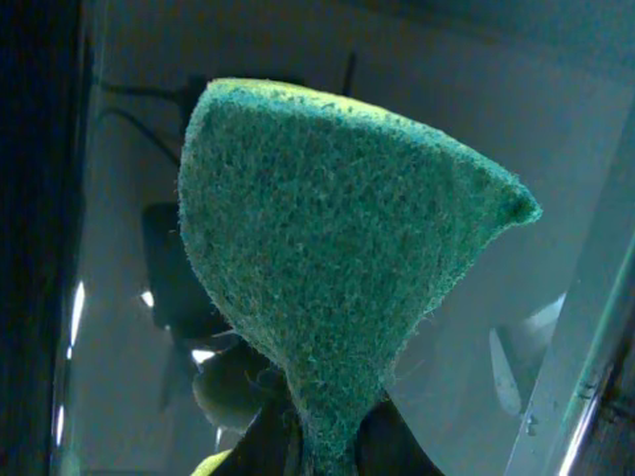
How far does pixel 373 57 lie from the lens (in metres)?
0.110

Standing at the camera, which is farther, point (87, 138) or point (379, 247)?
point (87, 138)

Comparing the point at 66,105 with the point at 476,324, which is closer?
the point at 66,105

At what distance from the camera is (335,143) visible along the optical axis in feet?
0.229

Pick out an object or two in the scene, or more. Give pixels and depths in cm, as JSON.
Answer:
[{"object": "sponge", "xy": [326, 238], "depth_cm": 7.3}, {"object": "rectangular tray", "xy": [128, 159], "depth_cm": 10.7}]

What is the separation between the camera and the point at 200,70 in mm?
104

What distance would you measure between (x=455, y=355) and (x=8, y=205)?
0.416ft

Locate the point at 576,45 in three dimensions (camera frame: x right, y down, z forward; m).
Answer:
(0.072, -0.054, 0.117)

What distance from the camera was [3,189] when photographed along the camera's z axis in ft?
0.265

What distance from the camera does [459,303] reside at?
135 mm

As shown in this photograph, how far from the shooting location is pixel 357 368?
0.242ft

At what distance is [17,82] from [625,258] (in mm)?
172

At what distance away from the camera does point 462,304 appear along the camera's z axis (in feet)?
0.442

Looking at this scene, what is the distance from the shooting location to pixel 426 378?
0.460ft

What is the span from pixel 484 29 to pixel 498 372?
0.352 feet

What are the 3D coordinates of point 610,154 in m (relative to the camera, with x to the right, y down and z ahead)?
(0.090, -0.026, 0.128)

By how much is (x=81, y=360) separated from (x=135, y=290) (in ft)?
0.083

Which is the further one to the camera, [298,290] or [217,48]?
[217,48]
